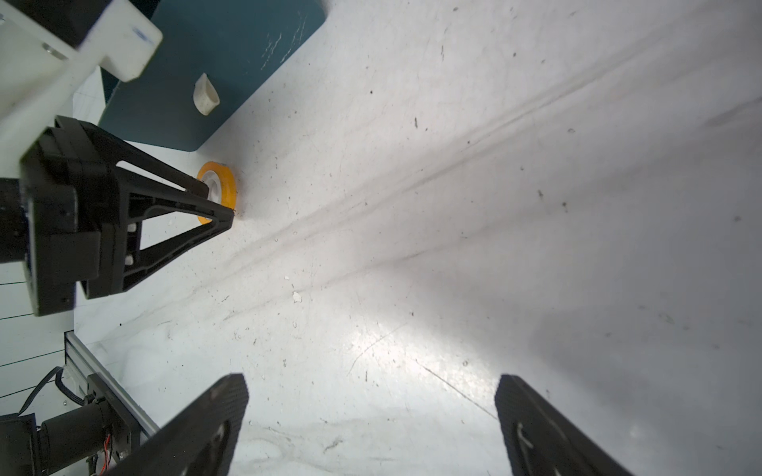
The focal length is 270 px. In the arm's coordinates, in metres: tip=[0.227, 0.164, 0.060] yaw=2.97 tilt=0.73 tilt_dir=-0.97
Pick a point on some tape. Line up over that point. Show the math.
Tape: pixel (229, 185)
Spot straight below the gripper: (423, 347)
Gap right in the picture: about -0.161 m
Gap up in the picture: about 0.094 m
Picture right, in the arm's axes = (cos(yaw), sin(yaw)) = (cos(2.97), sin(2.97)) = (-0.985, 0.171)
Picture up, in the arm's axes = (-sin(yaw), cos(yaw)) = (-0.171, -0.985)
Move = gap right * picture right + gap up * picture up = -0.161 * (-0.985, 0.171) + 0.094 * (-0.171, -0.985) = (0.143, -0.120) m
New position = tip + move = (0.227, 0.164) + (0.143, -0.120) = (0.370, 0.044) m
Length of the move = sqrt(0.143^2 + (-0.120)^2) = 0.187 m
Lined up before moving (within 0.02 m)? 0.187 >= 0.02, so no
